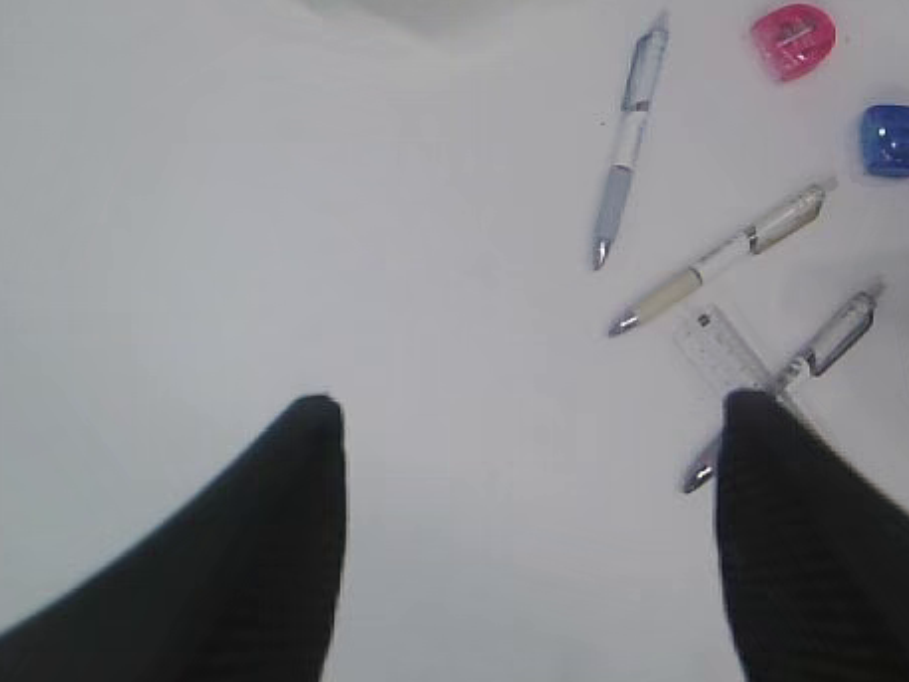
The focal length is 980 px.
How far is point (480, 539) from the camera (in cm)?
45.5
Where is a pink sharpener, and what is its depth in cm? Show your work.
Position in the image: (794, 38)
Opposite edges: (762, 56), (831, 21)
Apparent size = √((831 − 762)² + (56 − 21)²) = 77 px
Physical size ≈ 4.0 cm
Depth = focal length × physical size ÷ apparent size = 980 × 4.0 ÷ 77 = 50.9 cm
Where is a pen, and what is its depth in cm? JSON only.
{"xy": [647, 58], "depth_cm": 52.1}
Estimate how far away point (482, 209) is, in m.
0.498
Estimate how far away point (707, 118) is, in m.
0.524
